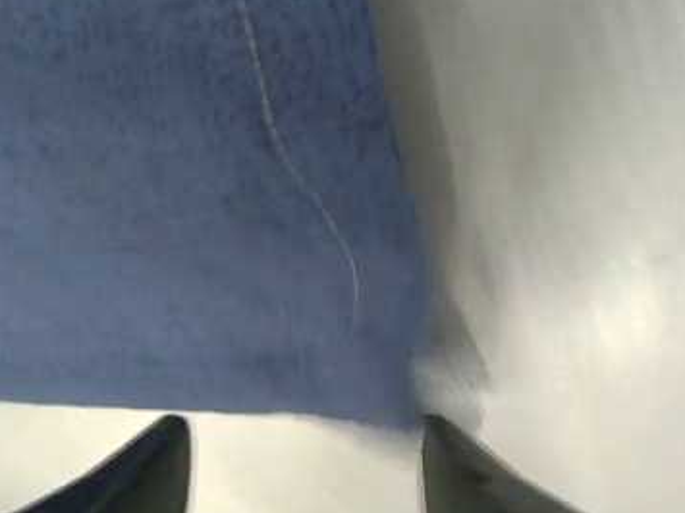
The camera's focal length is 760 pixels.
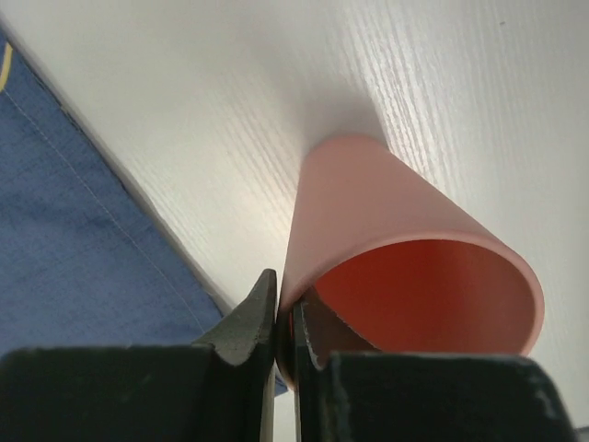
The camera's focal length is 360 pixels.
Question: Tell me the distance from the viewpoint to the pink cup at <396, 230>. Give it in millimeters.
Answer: 98

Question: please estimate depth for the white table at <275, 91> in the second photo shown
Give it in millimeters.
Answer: 199

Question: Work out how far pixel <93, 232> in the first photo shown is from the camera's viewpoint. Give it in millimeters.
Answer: 182

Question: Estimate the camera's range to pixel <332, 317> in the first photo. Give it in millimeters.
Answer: 182

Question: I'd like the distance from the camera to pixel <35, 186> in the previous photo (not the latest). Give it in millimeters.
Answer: 175

